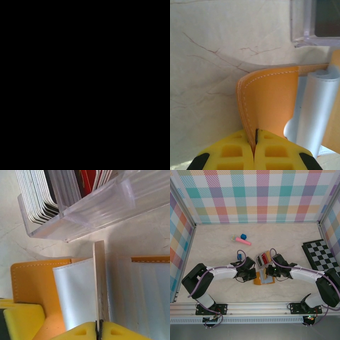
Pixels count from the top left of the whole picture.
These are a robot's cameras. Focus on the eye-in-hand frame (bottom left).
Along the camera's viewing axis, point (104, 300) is 11 centimeters out.
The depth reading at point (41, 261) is 16 centimeters.
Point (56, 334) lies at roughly 16 centimeters from the camera.
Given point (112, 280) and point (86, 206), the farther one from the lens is point (112, 280).
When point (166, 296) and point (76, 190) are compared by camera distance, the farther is point (166, 296).
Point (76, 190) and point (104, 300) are 6 centimeters apart.
